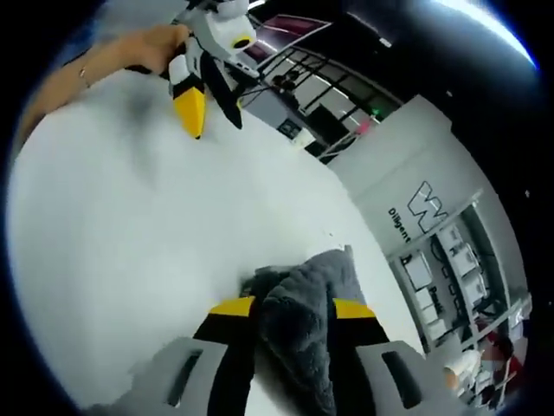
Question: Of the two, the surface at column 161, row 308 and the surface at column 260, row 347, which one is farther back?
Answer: surface at column 260, row 347

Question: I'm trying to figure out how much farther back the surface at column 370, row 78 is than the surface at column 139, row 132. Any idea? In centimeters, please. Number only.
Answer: 260.2

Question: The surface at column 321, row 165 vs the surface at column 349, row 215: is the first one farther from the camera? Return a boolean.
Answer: true

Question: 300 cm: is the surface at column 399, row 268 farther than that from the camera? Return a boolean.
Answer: false

